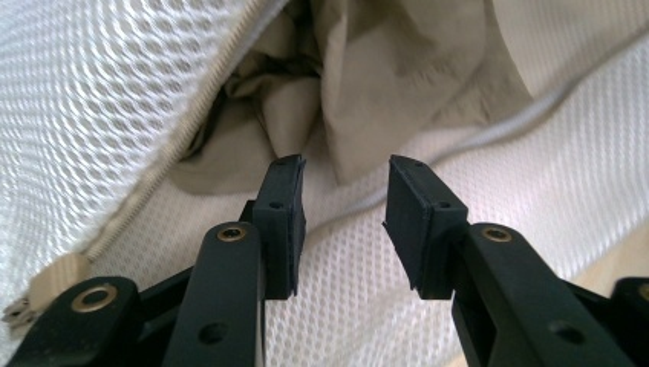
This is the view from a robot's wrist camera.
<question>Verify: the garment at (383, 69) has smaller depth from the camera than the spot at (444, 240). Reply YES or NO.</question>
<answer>NO</answer>
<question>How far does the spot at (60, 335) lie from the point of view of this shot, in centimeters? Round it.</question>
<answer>I'd say 5 centimeters.</answer>
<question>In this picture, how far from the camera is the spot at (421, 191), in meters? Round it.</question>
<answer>The depth is 0.08 meters.</answer>
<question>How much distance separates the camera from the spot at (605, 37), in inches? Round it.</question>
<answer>Depth: 8 inches.</answer>
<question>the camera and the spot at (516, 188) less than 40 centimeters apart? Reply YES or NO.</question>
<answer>YES</answer>
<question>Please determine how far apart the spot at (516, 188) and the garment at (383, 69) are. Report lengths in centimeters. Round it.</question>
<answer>9 centimeters or so.</answer>
